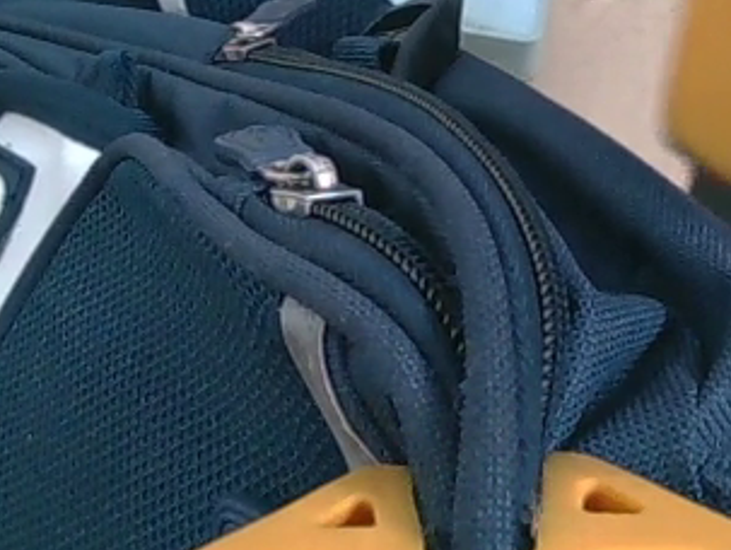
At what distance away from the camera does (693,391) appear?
10.2 cm

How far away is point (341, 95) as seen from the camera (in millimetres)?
142

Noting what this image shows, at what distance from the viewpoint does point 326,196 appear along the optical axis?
12.6 centimetres

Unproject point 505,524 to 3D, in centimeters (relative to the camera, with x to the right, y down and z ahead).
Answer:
(1.2, 2.0, 7.9)

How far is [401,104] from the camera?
13.1 cm

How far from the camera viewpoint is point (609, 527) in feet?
0.25

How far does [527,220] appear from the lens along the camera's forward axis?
10.7 cm

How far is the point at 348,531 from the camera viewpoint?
3.11 inches

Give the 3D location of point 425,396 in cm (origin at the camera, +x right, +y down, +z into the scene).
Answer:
(0.6, 1.2, 9.5)

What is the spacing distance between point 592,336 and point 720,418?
1.6 centimetres

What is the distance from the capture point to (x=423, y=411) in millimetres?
94

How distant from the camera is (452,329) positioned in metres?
0.10

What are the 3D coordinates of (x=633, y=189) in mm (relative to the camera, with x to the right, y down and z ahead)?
(37, -12, 126)
